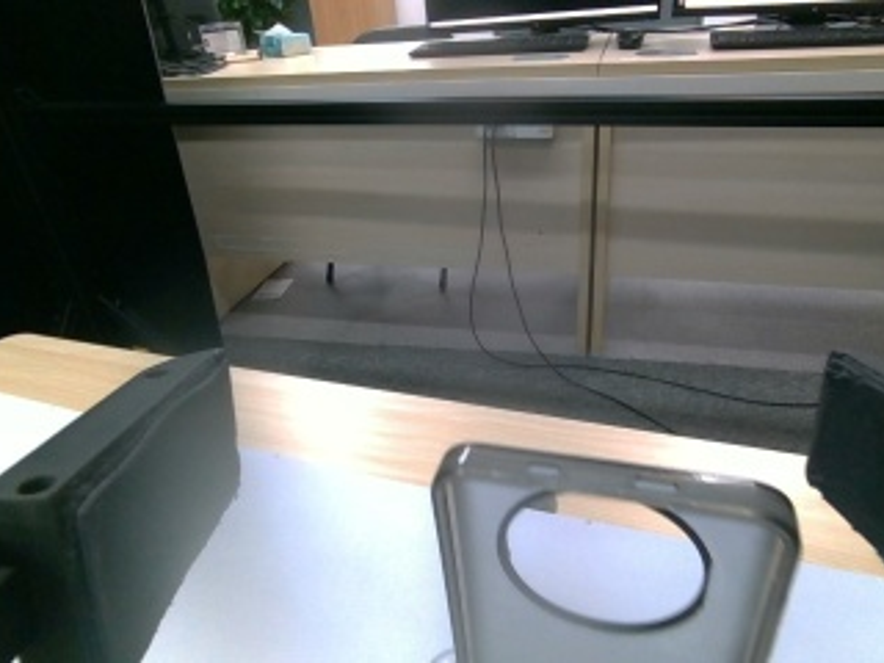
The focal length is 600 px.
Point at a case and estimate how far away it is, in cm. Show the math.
Position in the image: (498, 482)
Edge pixels: (443, 553), (796, 553)
Size in the image = 796 − 443 = 353 px
Actual size ≈ 8.4 cm
Depth = focal length × actual size ÷ size in the image = 600 × 8.4 ÷ 353 = 14.3 cm
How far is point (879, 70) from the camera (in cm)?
95.0
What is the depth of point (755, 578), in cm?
13.4
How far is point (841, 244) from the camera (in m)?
1.30
